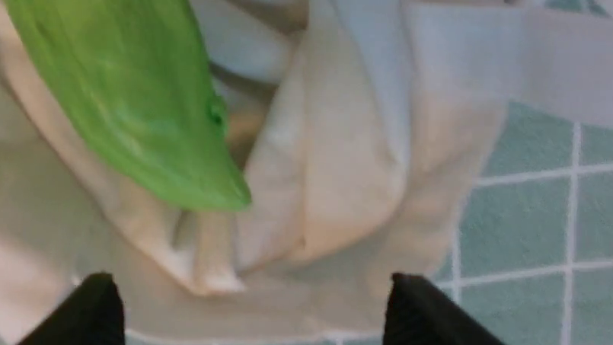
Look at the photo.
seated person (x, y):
can't see any seated person
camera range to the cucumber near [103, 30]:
15.9 centimetres
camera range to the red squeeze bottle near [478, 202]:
not in frame
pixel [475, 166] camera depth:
19.3 centimetres
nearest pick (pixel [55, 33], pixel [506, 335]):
pixel [55, 33]
